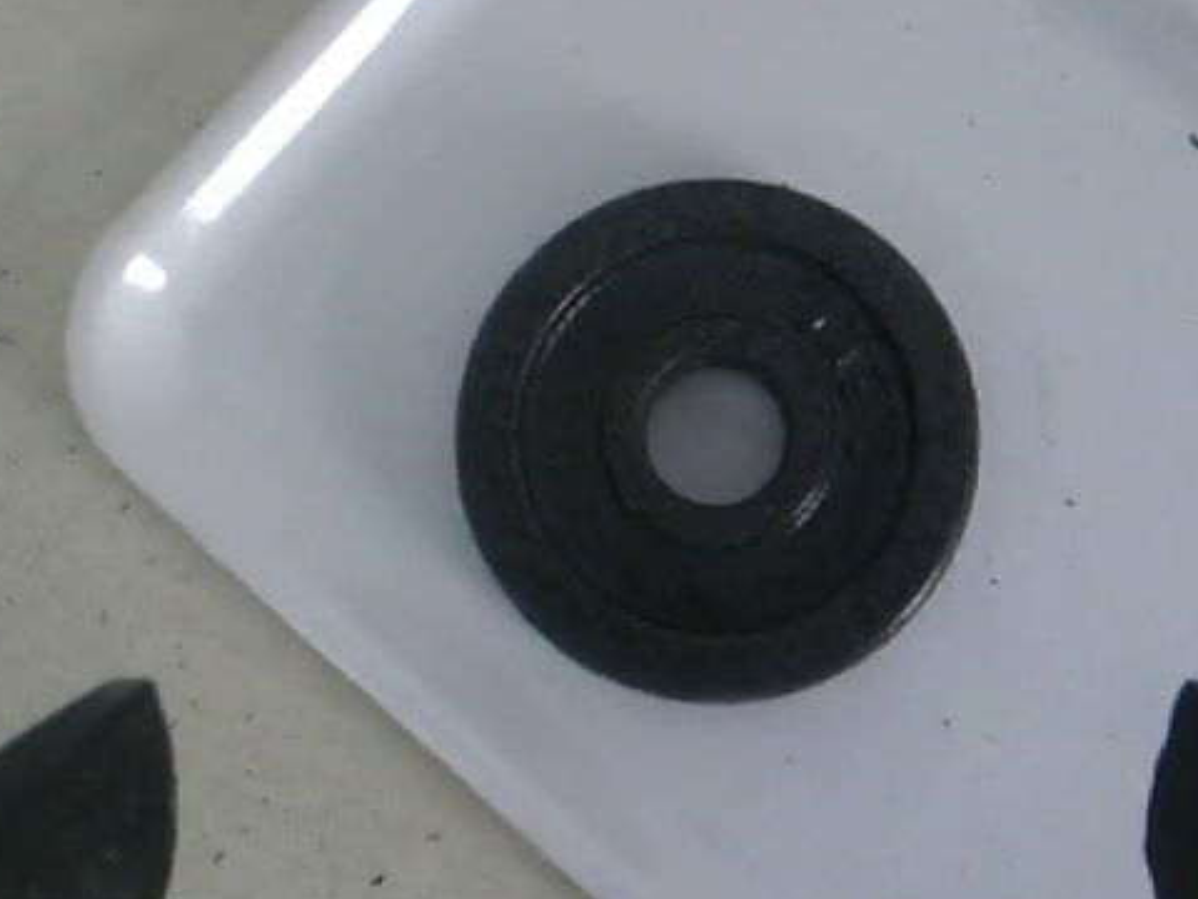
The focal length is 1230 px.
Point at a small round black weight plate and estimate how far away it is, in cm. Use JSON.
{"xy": [690, 600], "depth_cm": 21.6}
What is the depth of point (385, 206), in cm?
23.8
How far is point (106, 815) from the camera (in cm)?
10.7
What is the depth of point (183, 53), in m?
0.243
